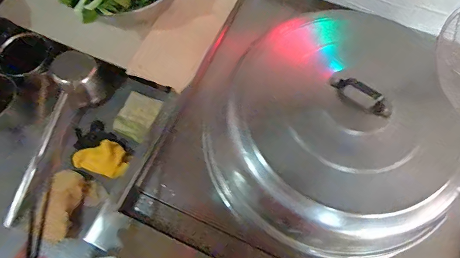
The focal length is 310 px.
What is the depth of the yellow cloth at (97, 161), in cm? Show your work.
Edge pixels: (74, 153), (127, 169)
Real span: about 14.3 cm
Span in pixels = sqrt((127 - 74)^2 + (169 - 153)^2) = 55 px
Depth = focal length * real span / span in pixels = 310 * 14.3 / 55 = 80.6 cm
